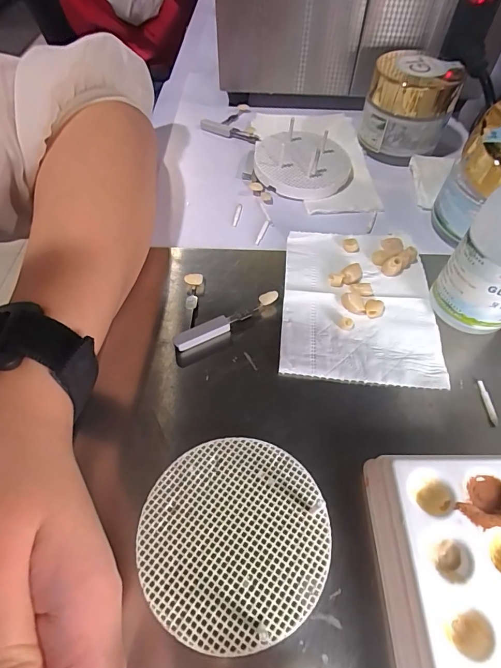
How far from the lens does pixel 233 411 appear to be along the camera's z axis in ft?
0.635

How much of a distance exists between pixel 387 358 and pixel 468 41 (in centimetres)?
31.3

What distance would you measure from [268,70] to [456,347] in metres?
0.325

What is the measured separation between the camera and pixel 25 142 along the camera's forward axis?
22.0 centimetres

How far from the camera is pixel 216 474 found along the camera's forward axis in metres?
0.167

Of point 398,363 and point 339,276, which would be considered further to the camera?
point 339,276

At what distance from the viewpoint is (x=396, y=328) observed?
223 mm

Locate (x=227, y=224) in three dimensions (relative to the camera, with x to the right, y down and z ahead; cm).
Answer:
(-1.7, -8.1, 27.8)

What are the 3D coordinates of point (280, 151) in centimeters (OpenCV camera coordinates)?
(2.4, -14.5, 29.7)

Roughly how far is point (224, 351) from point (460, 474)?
0.419 ft

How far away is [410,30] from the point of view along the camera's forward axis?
32.0 centimetres

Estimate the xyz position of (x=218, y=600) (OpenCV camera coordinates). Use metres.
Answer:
(-0.012, 0.100, 0.141)

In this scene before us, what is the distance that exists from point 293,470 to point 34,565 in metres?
0.101

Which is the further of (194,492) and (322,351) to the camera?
(322,351)

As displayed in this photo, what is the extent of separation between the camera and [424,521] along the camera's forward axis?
14.6 centimetres

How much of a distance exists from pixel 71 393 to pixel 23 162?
0.157 m

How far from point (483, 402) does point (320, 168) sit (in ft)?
0.673

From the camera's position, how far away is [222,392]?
0.656 ft

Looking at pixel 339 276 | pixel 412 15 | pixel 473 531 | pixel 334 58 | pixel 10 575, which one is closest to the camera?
pixel 10 575

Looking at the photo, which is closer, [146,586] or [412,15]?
[146,586]

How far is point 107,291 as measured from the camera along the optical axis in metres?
0.195

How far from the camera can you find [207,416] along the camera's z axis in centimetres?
19.3

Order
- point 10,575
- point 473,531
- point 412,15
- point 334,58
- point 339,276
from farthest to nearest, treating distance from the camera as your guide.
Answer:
point 334,58 → point 412,15 → point 339,276 → point 473,531 → point 10,575
